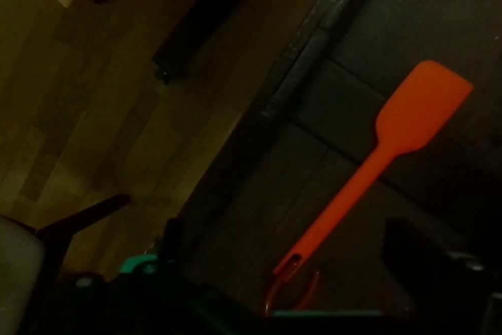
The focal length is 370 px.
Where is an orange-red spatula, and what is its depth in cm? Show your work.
Position in the image: (372, 169)
Edges: (276, 275), (450, 71)
Apparent size = sqrt((450 - 276)**2 + (275 - 71)**2) = 268 px
True size ~ 26.5 cm
Depth = focal length * true size / apparent size = 370 * 26.5 / 268 = 36.6 cm
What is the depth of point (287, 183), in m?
0.384
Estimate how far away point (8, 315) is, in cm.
64.8
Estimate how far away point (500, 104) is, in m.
0.363
